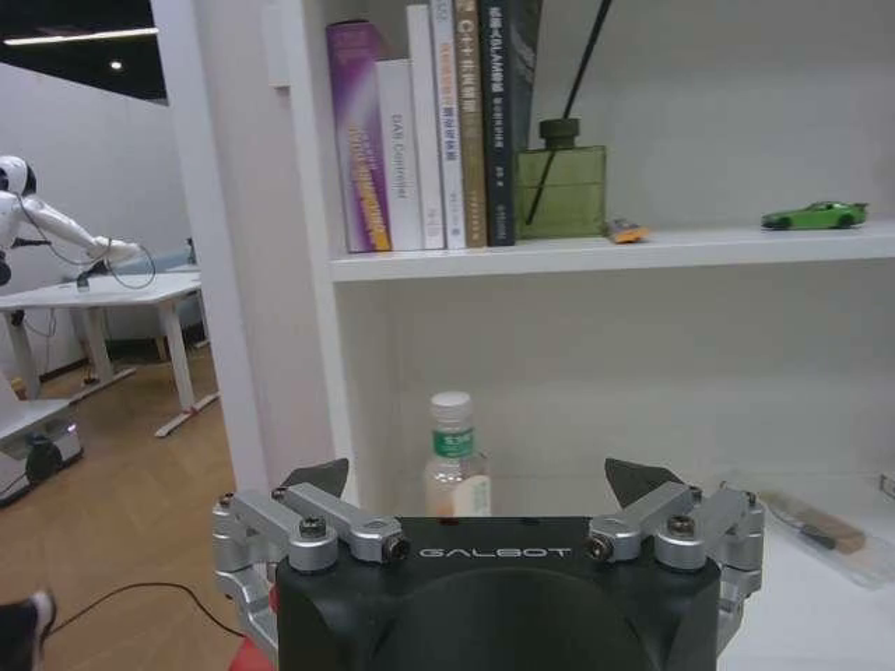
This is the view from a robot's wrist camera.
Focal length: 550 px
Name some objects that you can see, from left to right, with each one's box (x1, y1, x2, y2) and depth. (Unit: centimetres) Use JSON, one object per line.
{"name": "white table", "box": [0, 273, 218, 438], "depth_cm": 289.4}
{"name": "purple book", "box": [327, 21, 392, 253], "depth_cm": 48.6}
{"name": "white book", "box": [376, 59, 424, 252], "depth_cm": 49.2}
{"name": "white book", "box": [407, 4, 446, 249], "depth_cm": 47.9}
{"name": "clear plastic bottle", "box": [424, 391, 491, 517], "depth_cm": 53.5}
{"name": "white book", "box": [431, 0, 466, 249], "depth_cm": 49.5}
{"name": "brown book", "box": [454, 0, 488, 247], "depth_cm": 46.8}
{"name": "black book", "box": [480, 0, 543, 246], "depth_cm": 46.9}
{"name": "green glass diffuser bottle", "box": [516, 119, 606, 239], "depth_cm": 55.5}
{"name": "orange toy car", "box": [607, 218, 649, 245], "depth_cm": 51.3}
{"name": "white table", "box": [719, 477, 895, 671], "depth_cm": 51.2}
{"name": "clear plastic package", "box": [729, 472, 895, 590], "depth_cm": 60.1}
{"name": "green toy car", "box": [762, 201, 867, 231], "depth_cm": 50.0}

